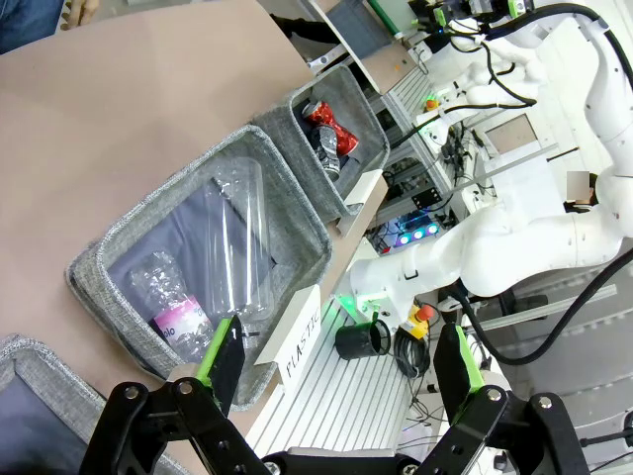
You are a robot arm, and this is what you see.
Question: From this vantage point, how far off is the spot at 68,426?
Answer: 10.3 inches

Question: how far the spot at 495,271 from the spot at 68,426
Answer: 26.7 inches

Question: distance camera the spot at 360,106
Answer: 25.6 inches

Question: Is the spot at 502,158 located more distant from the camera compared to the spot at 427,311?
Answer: Yep

